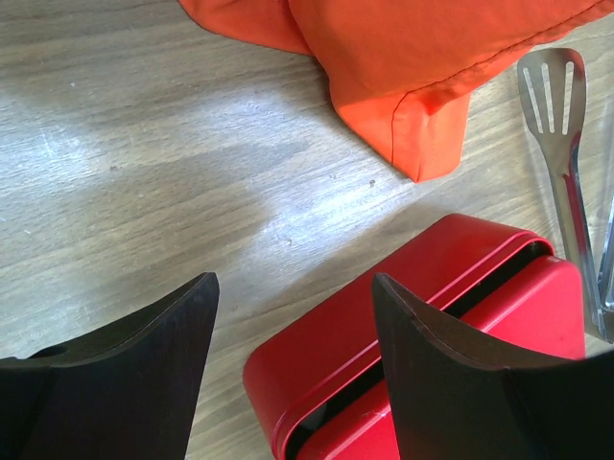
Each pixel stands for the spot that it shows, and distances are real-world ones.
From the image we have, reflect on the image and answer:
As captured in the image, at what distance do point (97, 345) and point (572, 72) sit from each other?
0.860ft

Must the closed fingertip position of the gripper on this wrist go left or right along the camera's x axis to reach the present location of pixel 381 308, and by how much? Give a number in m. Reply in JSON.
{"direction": "right", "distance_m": 0.032}

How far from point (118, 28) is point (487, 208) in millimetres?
241

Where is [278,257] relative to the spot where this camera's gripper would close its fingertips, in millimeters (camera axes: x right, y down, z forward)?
(-10, -6, 56)

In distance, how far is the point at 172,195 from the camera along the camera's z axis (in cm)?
17.5

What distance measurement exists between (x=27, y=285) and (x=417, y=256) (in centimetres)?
19.6

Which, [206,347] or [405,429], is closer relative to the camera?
[405,429]

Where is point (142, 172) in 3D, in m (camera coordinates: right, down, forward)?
(-0.075, -0.028, 0.168)

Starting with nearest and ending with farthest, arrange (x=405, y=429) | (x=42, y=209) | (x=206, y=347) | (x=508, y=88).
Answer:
(x=405, y=429)
(x=206, y=347)
(x=42, y=209)
(x=508, y=88)

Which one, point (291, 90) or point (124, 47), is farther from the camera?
point (291, 90)

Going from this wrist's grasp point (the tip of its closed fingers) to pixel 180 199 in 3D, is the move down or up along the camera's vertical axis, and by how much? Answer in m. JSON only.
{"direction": "up", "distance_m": 0.035}

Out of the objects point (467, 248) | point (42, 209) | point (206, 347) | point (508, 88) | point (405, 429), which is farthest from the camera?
point (508, 88)

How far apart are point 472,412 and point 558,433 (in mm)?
17

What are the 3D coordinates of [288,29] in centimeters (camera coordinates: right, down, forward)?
(-1.0, -9.4, 17.1)

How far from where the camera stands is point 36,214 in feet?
0.509

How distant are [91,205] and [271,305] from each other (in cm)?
10.2

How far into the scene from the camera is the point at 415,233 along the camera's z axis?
0.790 ft

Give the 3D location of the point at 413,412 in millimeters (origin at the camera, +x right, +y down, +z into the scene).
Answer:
(26, 46, 95)

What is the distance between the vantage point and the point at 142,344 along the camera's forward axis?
0.084 m

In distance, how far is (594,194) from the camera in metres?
0.310

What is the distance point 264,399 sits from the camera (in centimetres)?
18.5

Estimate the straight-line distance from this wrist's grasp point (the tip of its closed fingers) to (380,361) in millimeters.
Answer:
64

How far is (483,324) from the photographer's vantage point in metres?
0.183

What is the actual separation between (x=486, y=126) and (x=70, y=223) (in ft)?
0.800

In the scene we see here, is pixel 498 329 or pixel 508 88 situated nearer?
pixel 498 329

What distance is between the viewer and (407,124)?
0.660 feet

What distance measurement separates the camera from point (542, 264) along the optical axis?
0.195 m
